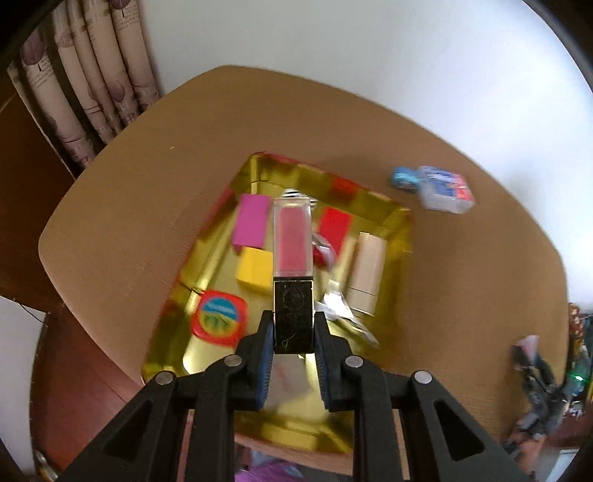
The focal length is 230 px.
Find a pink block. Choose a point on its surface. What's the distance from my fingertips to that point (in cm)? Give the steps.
Where the fingertips would meet: pixel (293, 314), depth ≈ 13.1 cm
Pink block: pixel (251, 221), depth ≈ 21.1 cm
Forward = object depth − fingertip depth = 21.1 − 13.1 = 8.0 cm
Right of the fingertips ≈ -4.0 cm
Down from the fingertips ≈ -6.7 cm
Straight-line distance = √(forward² + right² + down²) = √(8.0² + (-4.0)² + (-6.7)²) = 11.2 cm
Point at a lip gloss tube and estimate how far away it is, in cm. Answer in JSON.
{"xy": [292, 237], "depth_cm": 11.4}
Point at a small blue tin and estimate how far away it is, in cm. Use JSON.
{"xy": [404, 178], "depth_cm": 25.4}
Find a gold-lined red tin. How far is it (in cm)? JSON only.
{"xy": [402, 223], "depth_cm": 20.9}
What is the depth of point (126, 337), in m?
0.18
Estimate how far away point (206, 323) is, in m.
0.17
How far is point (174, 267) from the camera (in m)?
0.21
